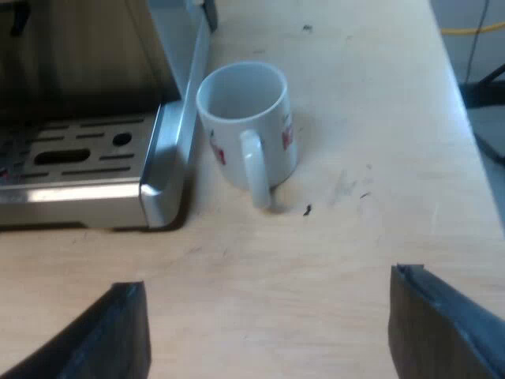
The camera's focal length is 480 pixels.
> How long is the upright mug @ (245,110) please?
Somewhere around 138 millimetres.
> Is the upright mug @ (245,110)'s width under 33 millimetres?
no
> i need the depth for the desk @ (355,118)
The depth is 513 millimetres.
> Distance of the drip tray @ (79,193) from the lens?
About 428 millimetres from the camera.
